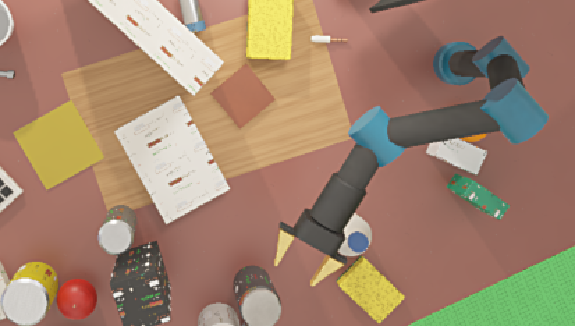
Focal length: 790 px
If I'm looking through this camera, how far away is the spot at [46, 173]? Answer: That's 126 cm.
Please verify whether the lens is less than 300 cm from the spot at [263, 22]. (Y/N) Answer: Y
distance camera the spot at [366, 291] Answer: Looks like 134 cm.
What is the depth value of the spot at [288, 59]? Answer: I'd estimate 127 cm.
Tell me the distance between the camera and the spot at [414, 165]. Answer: I'd say 136 cm.
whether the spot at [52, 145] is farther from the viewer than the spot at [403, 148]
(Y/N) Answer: Y
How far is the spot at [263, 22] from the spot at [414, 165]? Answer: Somewhere around 35 cm.
